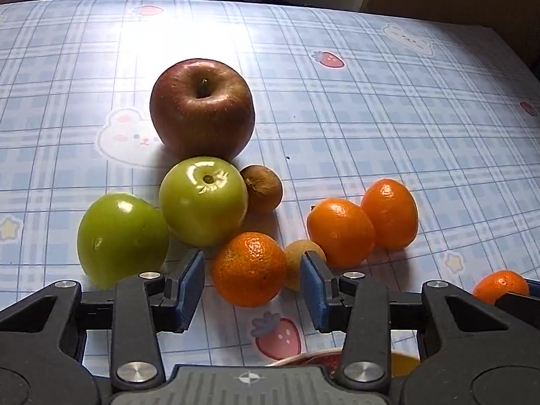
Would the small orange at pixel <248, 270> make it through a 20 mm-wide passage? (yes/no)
No.
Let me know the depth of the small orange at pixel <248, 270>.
Estimated at 0.177 m.
